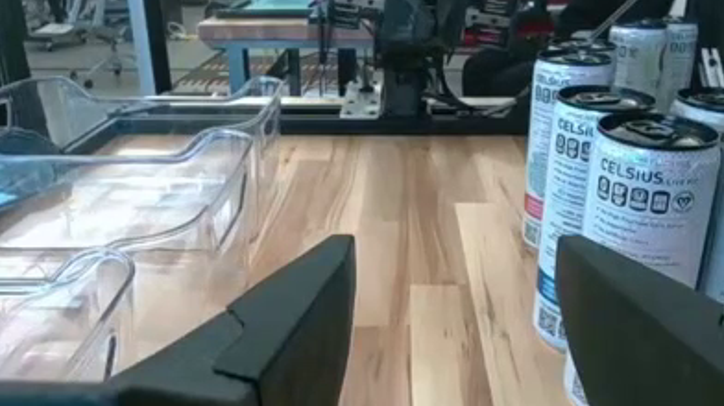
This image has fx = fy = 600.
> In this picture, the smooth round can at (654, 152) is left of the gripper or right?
right
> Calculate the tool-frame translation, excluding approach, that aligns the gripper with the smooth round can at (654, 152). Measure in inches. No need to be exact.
right 4 in, down 1 in
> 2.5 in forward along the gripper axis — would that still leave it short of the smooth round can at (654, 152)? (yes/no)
yes
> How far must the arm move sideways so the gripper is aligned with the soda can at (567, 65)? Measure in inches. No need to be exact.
right 4 in
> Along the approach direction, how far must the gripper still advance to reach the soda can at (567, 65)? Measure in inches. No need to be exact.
13 in
